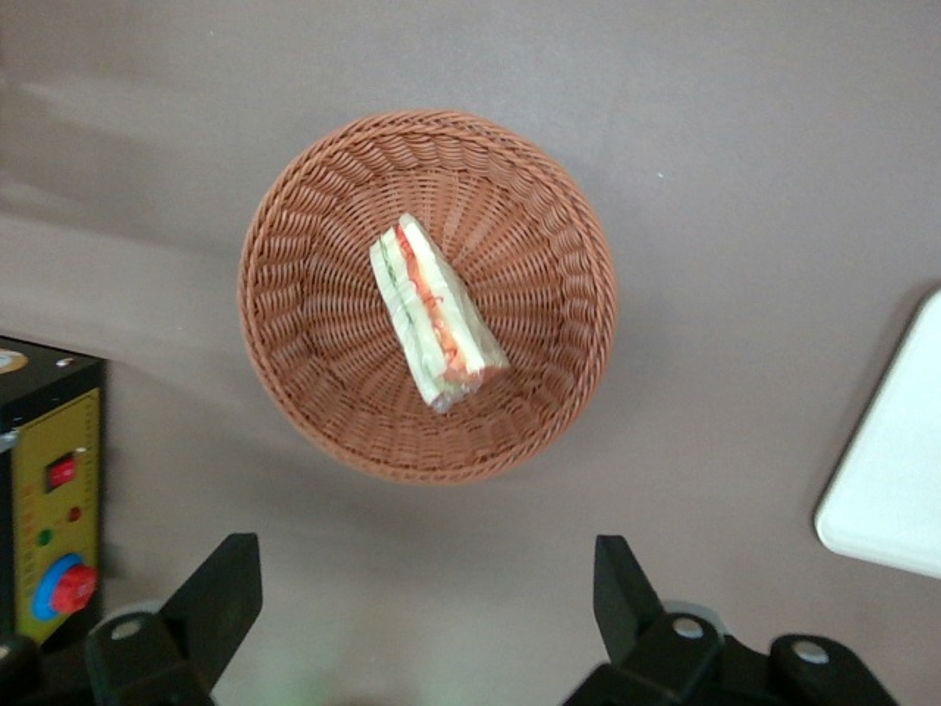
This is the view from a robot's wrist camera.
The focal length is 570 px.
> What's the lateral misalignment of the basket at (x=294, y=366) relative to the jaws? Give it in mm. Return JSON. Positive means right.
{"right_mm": -138}
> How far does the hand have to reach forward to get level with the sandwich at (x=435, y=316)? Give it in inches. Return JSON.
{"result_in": 9.4}
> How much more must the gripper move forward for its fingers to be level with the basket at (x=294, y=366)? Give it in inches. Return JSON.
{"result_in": 12.7}
